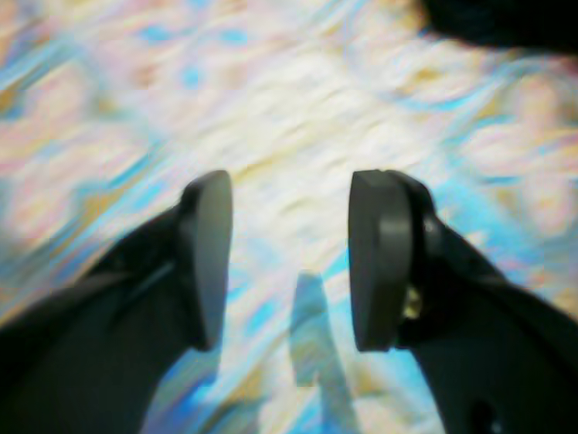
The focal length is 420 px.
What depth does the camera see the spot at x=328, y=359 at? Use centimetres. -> 18.0 centimetres.
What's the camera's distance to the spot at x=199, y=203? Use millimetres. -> 93 millimetres.
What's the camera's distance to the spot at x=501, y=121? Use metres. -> 0.218 metres.
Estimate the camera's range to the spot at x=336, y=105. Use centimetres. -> 21.6 centimetres.
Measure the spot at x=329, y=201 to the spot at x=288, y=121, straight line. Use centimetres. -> 4.7 centimetres.
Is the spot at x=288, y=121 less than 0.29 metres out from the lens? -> Yes.
